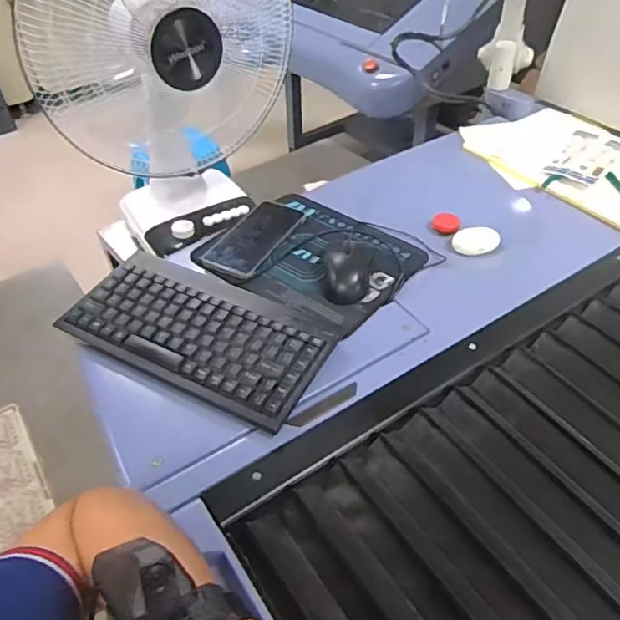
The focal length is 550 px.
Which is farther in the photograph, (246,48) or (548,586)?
(246,48)

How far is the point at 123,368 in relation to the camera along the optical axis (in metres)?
0.575

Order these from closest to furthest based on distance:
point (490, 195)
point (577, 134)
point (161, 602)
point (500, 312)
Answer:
point (161, 602) < point (500, 312) < point (490, 195) < point (577, 134)

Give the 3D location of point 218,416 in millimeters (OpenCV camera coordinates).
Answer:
(-89, 104, 536)

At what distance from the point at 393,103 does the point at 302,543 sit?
1.414 metres

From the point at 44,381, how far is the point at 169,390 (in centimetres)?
46.6

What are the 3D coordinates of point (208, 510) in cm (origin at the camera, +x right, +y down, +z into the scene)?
(-8.8, 17.4, 47.8)

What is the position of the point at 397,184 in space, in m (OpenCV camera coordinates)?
(0.140, -0.202, 0.885)

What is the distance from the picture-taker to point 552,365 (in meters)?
0.608

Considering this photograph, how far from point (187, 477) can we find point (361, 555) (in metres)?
0.167

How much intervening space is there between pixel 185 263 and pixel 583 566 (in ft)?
1.787

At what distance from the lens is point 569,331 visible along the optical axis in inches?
25.03

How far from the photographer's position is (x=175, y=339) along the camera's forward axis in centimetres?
59.4

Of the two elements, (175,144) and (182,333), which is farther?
(175,144)

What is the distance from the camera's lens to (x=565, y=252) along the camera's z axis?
0.744 metres

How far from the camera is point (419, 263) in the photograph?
2.370ft

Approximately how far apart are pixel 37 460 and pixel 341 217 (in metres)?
0.580

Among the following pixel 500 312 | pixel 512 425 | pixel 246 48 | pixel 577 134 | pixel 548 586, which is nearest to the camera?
pixel 548 586

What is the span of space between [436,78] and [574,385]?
121.6cm

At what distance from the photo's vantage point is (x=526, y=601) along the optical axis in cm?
42.6

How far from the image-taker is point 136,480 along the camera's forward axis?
0.485 m

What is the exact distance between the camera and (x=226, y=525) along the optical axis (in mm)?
471

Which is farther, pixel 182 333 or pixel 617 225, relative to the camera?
pixel 617 225
